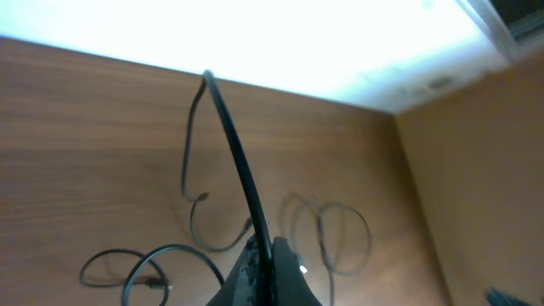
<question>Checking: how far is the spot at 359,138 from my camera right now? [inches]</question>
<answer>Roughly 33.0 in from the viewpoint.</answer>
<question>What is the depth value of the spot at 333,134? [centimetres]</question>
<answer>Looks like 75.8 cm.</answer>
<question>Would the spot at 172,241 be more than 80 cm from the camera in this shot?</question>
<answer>no</answer>
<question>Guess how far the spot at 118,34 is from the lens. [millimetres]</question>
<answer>It's 389 mm away.</answer>
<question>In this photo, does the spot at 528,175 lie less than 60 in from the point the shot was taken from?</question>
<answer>yes</answer>
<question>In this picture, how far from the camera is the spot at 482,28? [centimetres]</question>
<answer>Somewhere near 58.9 cm.</answer>
